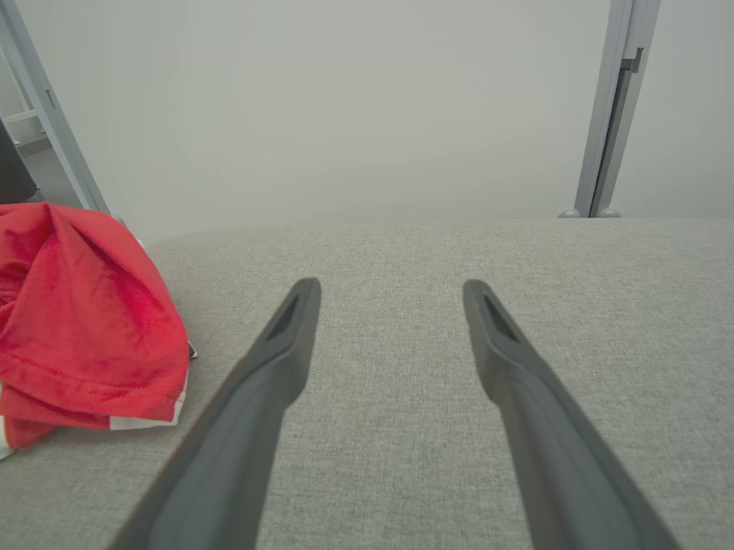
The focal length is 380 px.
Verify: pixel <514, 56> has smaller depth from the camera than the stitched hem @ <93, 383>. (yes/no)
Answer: no
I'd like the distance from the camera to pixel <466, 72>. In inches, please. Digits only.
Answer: 22
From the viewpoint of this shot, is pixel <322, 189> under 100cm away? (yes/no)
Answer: yes
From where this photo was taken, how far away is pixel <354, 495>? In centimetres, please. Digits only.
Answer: 17
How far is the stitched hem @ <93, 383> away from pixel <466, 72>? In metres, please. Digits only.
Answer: 0.59
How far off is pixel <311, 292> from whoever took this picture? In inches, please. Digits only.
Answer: 4
